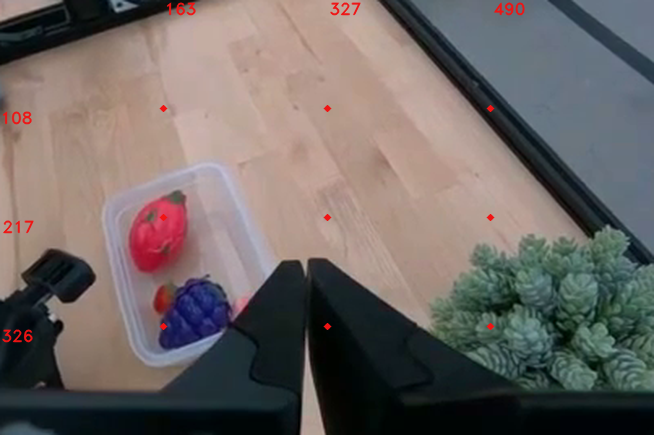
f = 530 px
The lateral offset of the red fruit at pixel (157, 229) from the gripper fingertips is 9.1 centimetres left.
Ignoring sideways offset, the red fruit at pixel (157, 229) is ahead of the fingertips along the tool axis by 32.1 centimetres.
